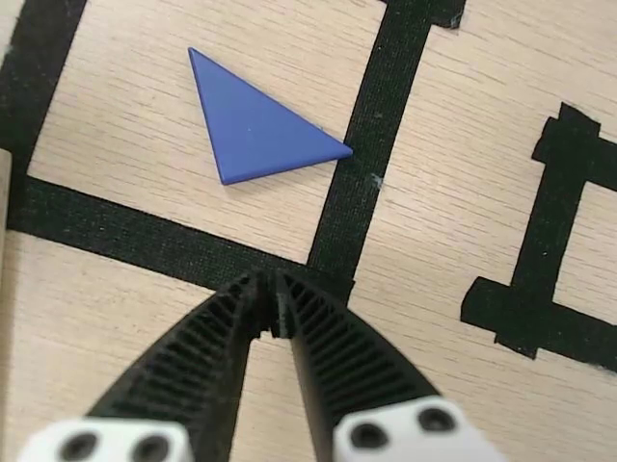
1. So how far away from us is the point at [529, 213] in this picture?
6.8 inches
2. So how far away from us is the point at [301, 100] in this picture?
6.3 inches
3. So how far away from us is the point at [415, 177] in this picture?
6.5 inches
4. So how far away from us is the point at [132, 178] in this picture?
6.0 inches
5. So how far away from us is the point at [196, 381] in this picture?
3.5 inches
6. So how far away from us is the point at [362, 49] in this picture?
6.5 inches
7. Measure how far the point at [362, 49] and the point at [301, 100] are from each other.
1.2 inches
